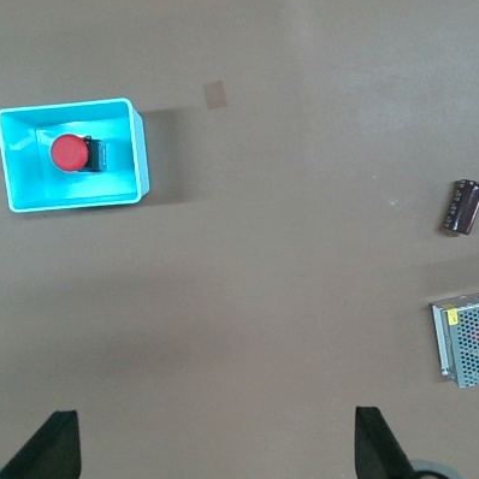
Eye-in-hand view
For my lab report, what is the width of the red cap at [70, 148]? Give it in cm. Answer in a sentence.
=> I'd put it at 3.7 cm.
